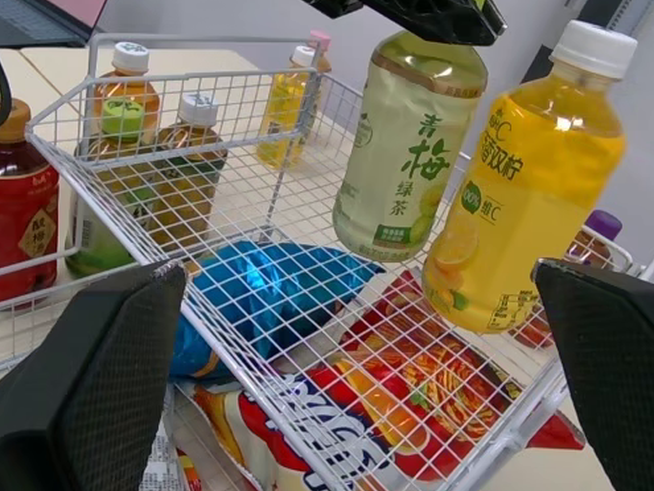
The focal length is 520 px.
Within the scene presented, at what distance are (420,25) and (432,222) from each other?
0.366 feet

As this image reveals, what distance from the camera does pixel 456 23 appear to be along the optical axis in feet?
0.74

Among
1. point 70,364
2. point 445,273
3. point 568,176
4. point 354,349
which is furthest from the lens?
point 354,349

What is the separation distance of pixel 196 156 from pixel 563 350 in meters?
0.34

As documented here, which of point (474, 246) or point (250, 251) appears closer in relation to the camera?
point (474, 246)

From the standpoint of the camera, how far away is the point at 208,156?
39.7 cm

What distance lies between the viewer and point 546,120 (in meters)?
0.21

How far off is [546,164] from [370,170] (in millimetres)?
90

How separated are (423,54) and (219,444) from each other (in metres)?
0.25

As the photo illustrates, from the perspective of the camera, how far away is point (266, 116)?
62.4 cm

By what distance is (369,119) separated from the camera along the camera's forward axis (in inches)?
10.28

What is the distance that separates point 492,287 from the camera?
0.811 ft

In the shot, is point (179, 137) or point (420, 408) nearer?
point (420, 408)

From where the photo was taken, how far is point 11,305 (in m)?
0.32

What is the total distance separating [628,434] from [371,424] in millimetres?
210

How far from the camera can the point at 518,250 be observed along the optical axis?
23.3cm

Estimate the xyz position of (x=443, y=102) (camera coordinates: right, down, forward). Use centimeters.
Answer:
(5.4, -6.7, 24.0)

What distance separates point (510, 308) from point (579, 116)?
0.10m

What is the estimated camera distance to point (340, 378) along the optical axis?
26.7cm

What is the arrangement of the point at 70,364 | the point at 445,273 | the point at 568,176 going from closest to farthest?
the point at 70,364 < the point at 568,176 < the point at 445,273

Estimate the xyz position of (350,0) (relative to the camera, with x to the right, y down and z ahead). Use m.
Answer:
(0.012, -0.123, 0.255)

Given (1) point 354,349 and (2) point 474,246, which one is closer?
(2) point 474,246

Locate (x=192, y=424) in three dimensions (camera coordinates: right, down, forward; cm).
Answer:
(-8.7, 11.6, 33.6)
